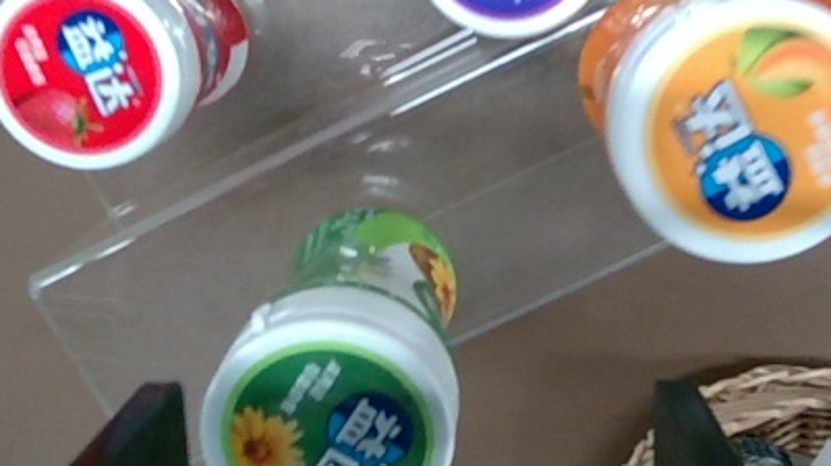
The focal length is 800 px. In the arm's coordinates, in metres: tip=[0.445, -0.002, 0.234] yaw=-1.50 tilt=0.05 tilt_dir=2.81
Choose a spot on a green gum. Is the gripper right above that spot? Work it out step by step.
Green gum: pixel (332, 413)
Going straight down, the gripper lands at: (433, 351)
Gap right in the image: about -0.022 m
Gap up in the image: about -0.010 m
Image right, in the arm's axes = (cos(yaw), sin(yaw)) = (cos(-1.50), sin(-1.50)) = (0.071, -0.997)
Image up, in the arm's axes = (-sin(yaw), cos(yaw)) = (0.997, 0.071)
Move = gap right * image right + gap up * image up = -0.022 * (0.071, -0.997) + (-0.010) * (0.997, 0.071) = (-0.012, 0.021) m
Target = tip + move = (0.445, -0.002) + (-0.012, 0.021) = (0.433, 0.019) m
Distance to move = sqrt((-0.012)^2 + 0.021^2) = 0.024 m
Lined up (within 0.02 m)? 0.024 >= 0.02, so no
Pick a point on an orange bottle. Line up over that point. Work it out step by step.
Orange bottle: pixel (751, 121)
Going straight down, the gripper lands at: (433, 351)
Gap right in the image: about 0.064 m
Gap up in the image: about 0.051 m
Image right, in the arm's axes = (cos(yaw), sin(yaw)) = (cos(-1.50), sin(-1.50)) = (0.071, -0.997)
Image up, in the arm's axes = (-sin(yaw), cos(yaw)) = (0.997, 0.071)
Move = gap right * image right + gap up * image up = 0.064 * (0.071, -0.997) + 0.051 * (0.997, 0.071) = (0.055, -0.060) m
Target = tip + move = (0.445, -0.002) + (0.055, -0.060) = (0.500, -0.062) m
Distance to move = sqrt(0.055^2 + (-0.060)^2) = 0.081 m
Already lined up (within 0.02 m)? 0.081 >= 0.02, so no
